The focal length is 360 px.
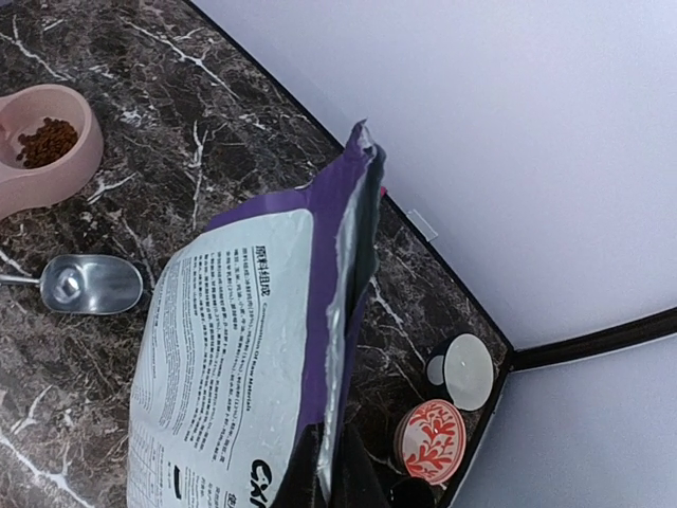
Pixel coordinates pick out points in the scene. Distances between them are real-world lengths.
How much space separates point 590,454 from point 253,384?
529mm

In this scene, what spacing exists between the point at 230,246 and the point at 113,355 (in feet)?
0.880

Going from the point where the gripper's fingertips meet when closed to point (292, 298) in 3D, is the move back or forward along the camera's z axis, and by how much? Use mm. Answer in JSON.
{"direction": "forward", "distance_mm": 36}

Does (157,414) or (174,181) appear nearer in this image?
(157,414)

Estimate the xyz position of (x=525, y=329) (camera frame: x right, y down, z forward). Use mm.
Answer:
(376, 142, 615)

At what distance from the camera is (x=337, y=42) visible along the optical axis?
48.9cm

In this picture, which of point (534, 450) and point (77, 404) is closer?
point (77, 404)

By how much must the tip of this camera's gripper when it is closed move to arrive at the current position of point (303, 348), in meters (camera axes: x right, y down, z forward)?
(-0.009, -0.020, 0.026)

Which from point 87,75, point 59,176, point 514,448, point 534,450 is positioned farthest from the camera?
point 514,448

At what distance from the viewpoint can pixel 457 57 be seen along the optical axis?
0.409 meters

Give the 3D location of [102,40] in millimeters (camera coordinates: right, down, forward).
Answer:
(-362, -342, 431)

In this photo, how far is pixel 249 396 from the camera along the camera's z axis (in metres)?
0.129

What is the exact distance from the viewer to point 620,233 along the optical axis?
1.326 ft

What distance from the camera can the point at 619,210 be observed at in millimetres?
389

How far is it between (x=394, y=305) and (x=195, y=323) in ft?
1.300

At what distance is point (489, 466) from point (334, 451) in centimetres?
59.5

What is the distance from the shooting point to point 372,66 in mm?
485

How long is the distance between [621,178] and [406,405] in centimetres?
43.2

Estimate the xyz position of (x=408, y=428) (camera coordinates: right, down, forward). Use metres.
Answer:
(0.100, 0.214, 0.408)

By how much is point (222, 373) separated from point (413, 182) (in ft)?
1.638

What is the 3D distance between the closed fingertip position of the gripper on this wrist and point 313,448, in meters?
0.020

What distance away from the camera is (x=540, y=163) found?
43.0 centimetres

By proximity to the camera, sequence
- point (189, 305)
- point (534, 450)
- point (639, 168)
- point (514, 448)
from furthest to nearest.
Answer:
point (514, 448) → point (534, 450) → point (639, 168) → point (189, 305)

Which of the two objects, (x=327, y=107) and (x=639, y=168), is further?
(x=327, y=107)

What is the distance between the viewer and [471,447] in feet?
1.760

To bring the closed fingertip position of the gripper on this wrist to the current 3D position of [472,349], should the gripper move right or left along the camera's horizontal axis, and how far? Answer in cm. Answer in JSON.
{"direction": "right", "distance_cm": 20.5}

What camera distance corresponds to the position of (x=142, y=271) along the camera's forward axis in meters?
0.368
